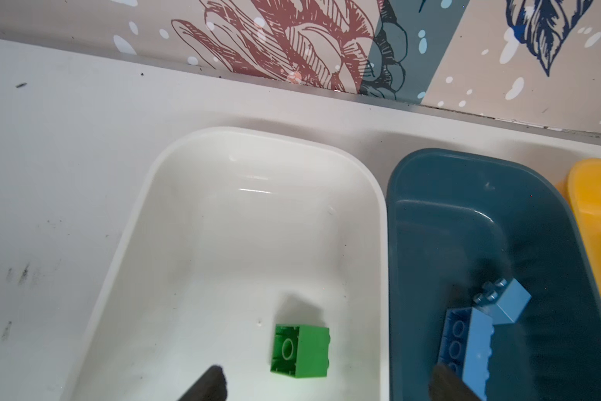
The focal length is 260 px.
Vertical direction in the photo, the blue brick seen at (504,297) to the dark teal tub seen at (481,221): up.
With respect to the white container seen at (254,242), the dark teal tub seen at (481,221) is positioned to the right in the frame.
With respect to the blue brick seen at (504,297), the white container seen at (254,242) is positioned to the left in the frame.
